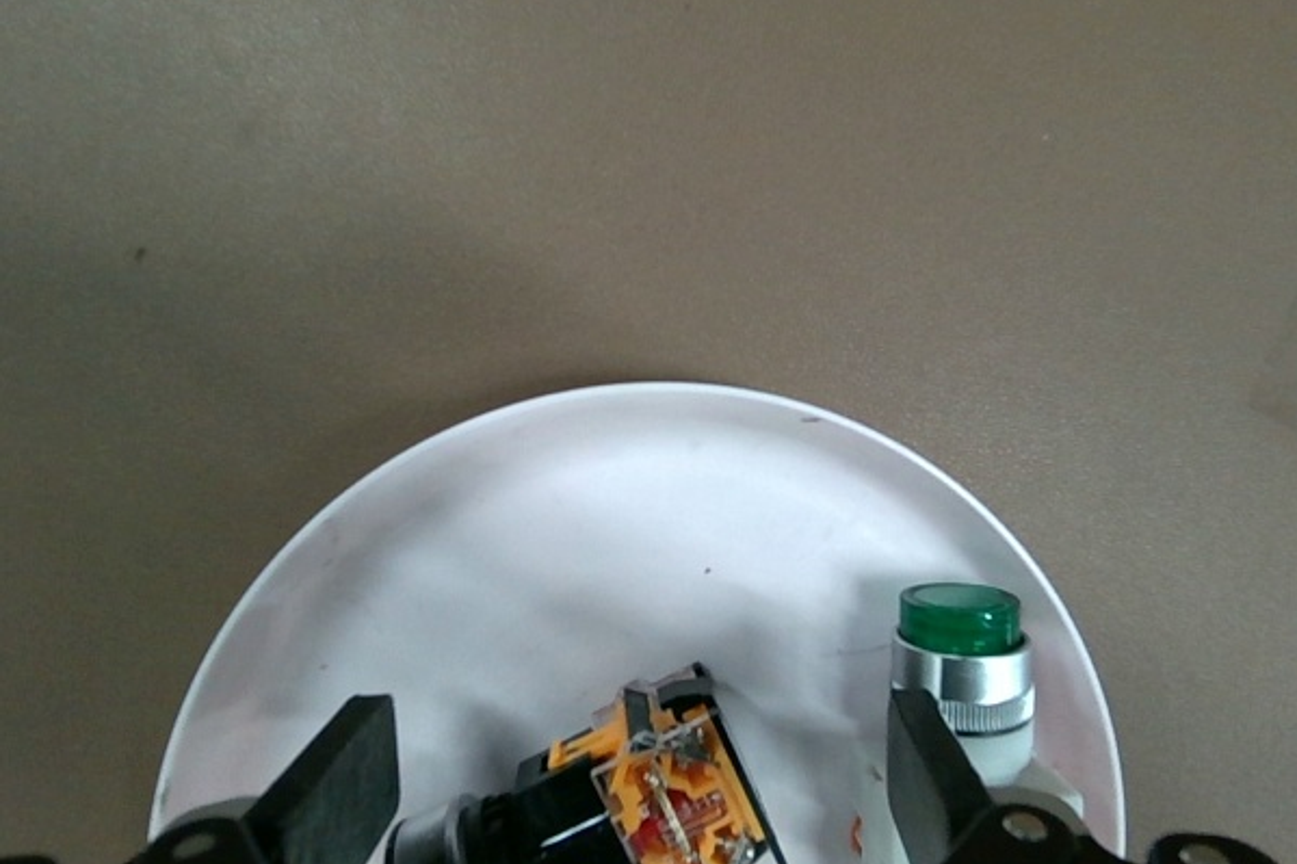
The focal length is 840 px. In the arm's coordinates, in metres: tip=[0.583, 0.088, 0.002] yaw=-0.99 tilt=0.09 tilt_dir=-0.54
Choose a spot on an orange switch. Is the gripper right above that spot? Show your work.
Orange switch: at (661, 808)
Going straight down, the gripper lands at: (647, 712)
Error right in the picture ≈ 0.002 m
Error up in the picture ≈ -0.008 m
Picture right, in the arm's axes = (cos(yaw), sin(yaw)) = (cos(-0.99), sin(-0.99)) = (0.549, -0.836)
Picture up, in the arm's axes = (-sin(yaw), cos(yaw)) = (0.836, 0.549)
Move = error right × picture right + error up × picture up = 0.002 × (0.549, -0.836) + (-0.008) × (0.836, 0.549) = (-0.006, -0.006) m
Target = tip + move = (0.583, 0.088) + (-0.006, -0.006) = (0.577, 0.082) m
Length of the move = √((-0.006)² + (-0.006)²) = 0.008 m
Lined up (within 0.02 m)? 0.008 < 0.02, so yes
